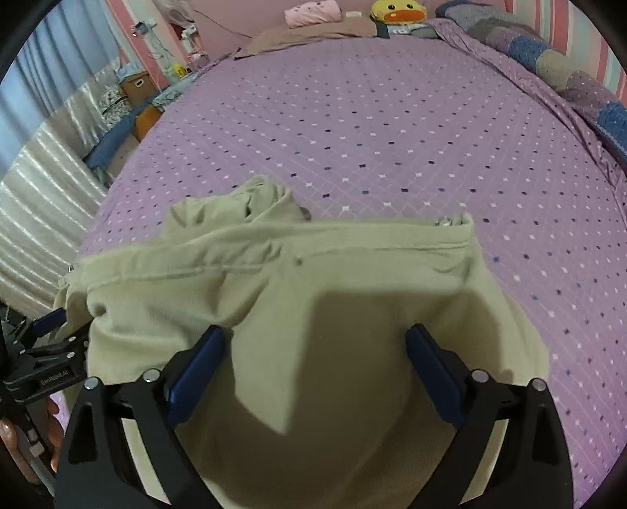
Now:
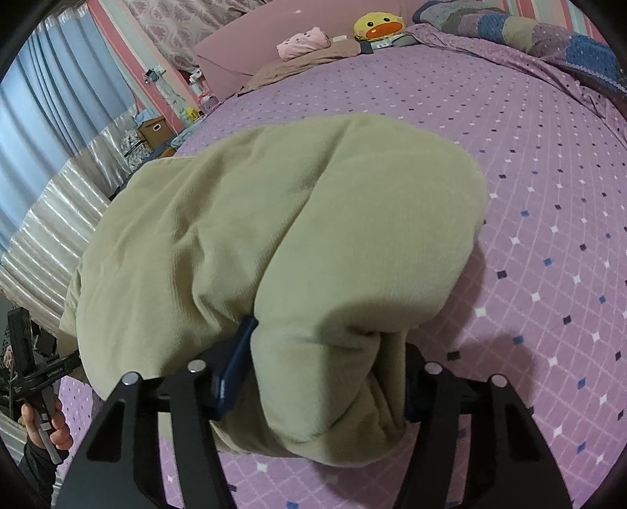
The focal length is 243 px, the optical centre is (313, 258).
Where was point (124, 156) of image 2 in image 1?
[102, 113]
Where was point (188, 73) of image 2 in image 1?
[181, 27]
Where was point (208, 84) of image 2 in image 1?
[201, 41]
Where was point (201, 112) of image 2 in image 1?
[189, 70]
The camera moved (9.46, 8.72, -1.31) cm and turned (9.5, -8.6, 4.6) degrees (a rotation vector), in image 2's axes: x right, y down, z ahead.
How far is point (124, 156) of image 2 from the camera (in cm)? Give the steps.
Match in image 1: (102, 113)
Lens distortion: too large to triangulate
Estimated depth ≈ 141.8 cm
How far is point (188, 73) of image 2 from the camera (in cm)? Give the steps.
Match in image 1: (181, 27)
Lens distortion: too large to triangulate
Estimated depth ≈ 126.9 cm
